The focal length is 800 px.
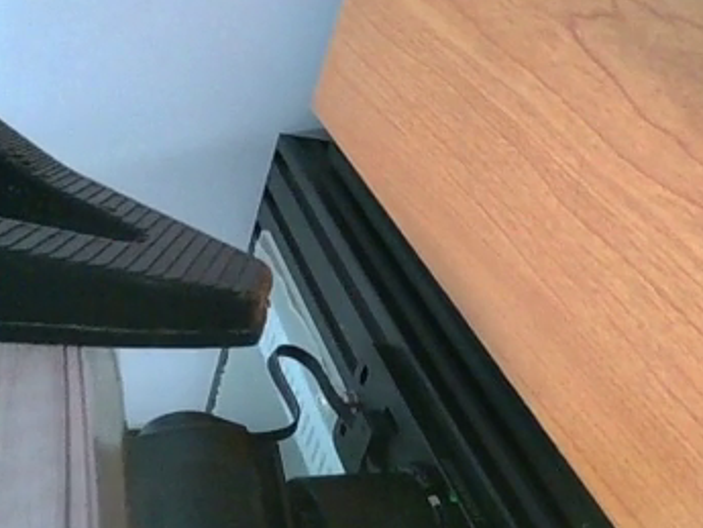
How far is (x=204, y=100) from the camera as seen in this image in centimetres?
51.5

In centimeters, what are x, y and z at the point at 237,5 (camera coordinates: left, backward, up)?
(6.8, -48.7, 15.3)

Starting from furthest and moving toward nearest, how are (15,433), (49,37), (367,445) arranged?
(49,37), (367,445), (15,433)

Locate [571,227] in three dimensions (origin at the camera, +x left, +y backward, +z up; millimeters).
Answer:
(-76, -278, 12)

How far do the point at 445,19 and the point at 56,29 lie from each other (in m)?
0.232

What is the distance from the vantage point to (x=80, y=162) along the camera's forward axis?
0.511 metres

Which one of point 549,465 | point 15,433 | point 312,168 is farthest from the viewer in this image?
point 312,168

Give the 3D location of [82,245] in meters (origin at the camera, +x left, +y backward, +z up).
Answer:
(0.028, -0.084, 0.002)

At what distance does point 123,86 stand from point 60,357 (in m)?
0.442

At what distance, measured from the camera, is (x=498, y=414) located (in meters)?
0.309

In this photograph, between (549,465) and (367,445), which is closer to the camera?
(549,465)

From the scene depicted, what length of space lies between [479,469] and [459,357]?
0.050 meters

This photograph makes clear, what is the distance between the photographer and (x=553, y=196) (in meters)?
0.289

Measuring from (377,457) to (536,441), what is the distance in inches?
4.09

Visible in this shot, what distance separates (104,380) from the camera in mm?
80

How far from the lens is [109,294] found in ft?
0.266

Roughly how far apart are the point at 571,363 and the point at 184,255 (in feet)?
0.680

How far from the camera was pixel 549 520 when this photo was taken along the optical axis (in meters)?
0.280

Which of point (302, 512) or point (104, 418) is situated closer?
point (104, 418)

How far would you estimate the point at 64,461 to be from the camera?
6.7cm

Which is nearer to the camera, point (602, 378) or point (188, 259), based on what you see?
point (188, 259)

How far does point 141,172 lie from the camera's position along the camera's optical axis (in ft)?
1.734

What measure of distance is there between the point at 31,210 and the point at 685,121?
199mm
